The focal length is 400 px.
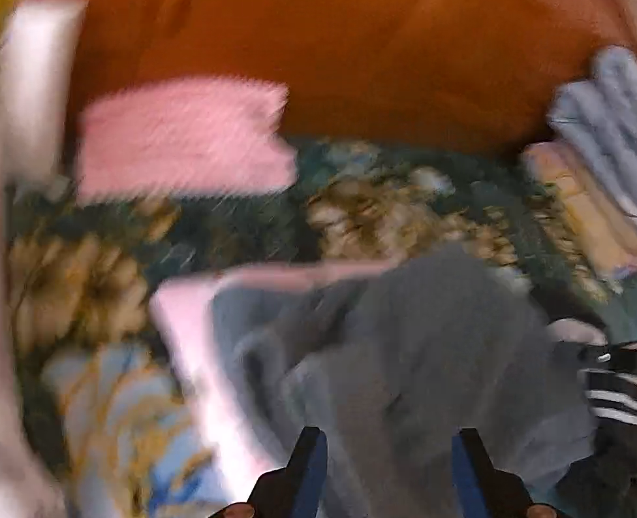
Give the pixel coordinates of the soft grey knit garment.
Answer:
(412, 368)

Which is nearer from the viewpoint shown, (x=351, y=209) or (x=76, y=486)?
(x=76, y=486)

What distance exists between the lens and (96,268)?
269 mm

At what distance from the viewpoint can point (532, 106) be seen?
2.353 ft

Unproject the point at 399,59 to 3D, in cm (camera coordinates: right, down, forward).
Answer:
(9.5, -27.0, 47.8)

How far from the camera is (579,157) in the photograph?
0.740 meters

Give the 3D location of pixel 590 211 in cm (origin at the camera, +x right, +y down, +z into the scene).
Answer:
(61.7, -13.4, 76.5)

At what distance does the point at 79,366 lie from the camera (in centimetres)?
22.2

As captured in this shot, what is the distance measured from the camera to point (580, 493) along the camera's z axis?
11.87 inches

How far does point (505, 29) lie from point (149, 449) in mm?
676

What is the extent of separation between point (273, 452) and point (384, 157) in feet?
1.585

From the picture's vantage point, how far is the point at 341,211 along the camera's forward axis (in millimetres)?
440

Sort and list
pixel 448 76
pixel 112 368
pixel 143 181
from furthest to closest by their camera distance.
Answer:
pixel 448 76 → pixel 143 181 → pixel 112 368

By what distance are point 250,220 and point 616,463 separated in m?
0.443

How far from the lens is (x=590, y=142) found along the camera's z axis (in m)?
0.691

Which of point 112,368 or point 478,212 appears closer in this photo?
point 112,368

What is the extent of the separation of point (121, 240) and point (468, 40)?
0.516m

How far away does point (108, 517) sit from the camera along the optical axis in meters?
0.169
